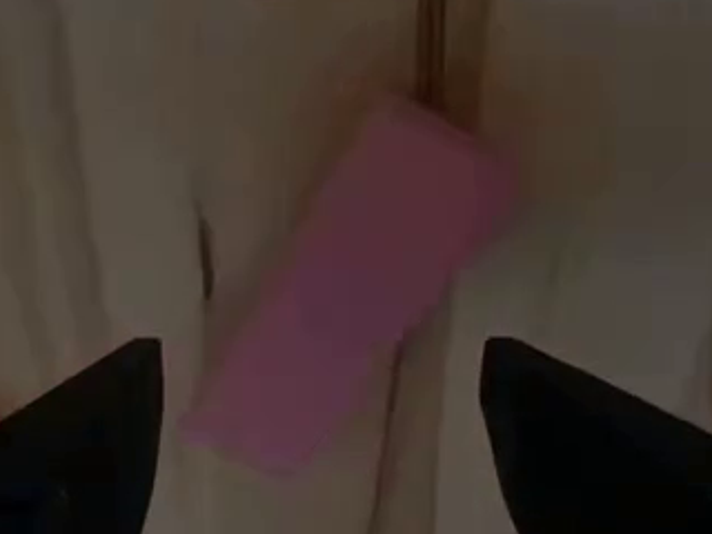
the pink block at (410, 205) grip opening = 24 mm
